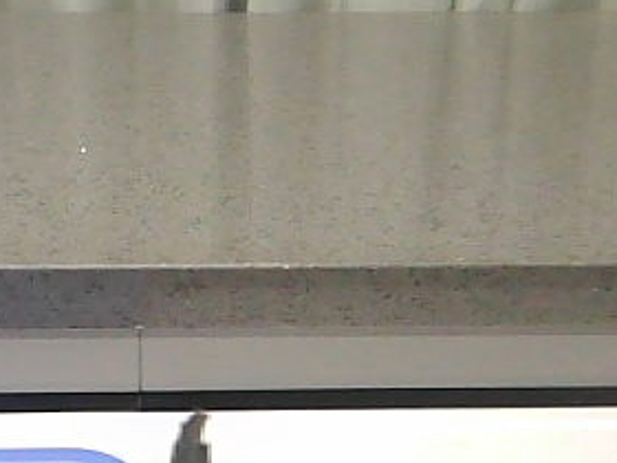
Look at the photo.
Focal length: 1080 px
If I'm looking through this camera, how far away is the spot at (417,25)? Report lengths in millimetres. No need to be exact. Tell me briefly.
Roughly 1150mm.
So how far away from us is the spot at (183,356) in this picture? Report lengths in millimetres. No need to be exact. Tell me briefly.
613mm.
What distance is the spot at (87,206) from the camera at? Report lengths in millimetres. No need to be exact. Tell me briefly.
Estimated at 658mm.
From the camera, how far is the spot at (598,327)? Report lengths in millimetres. No need to be exact. Tell me briefly.
About 632mm.
Quick one: depth of the spot at (106,217)? Report lengths in millimetres. No need to be exact. Tell me briefly.
Roughly 645mm from the viewpoint.
Determine the distance from the spot at (106,217) to the spot at (598,327). Report lengths in millimetres. No need to be exact. Tell me briefly.
~289mm
Looking at this photo, what's the depth of the spot at (179,336)? Report lengths in millimetres. No need to be exact. Tell me briefly.
605mm.
